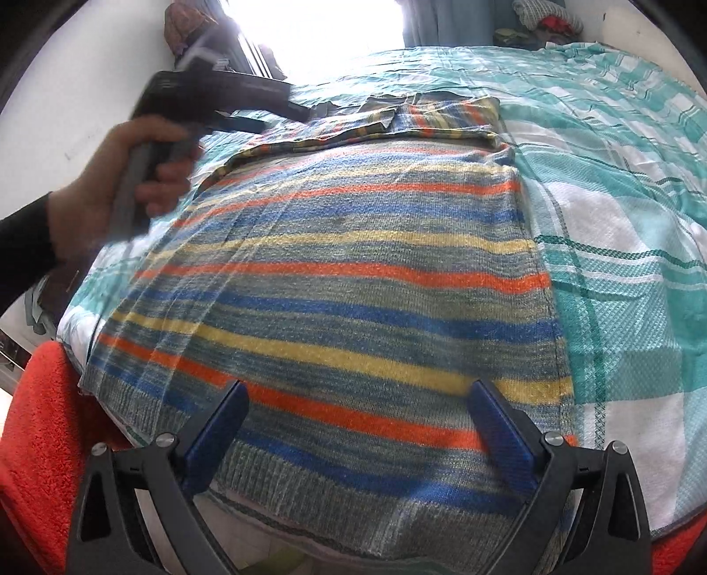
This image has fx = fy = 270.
- depth of point 374,487
I need it in metres.
- 0.093 metres.
- Find the distance between point 423,238 and the camera. I need it in metres.
- 0.155 metres.
- Quick one: depth of point 313,450? I need it in metres.
- 0.108 metres.
- Could you estimate how far point 454,233 is from the camera? I need it in metres.
- 0.151 metres.
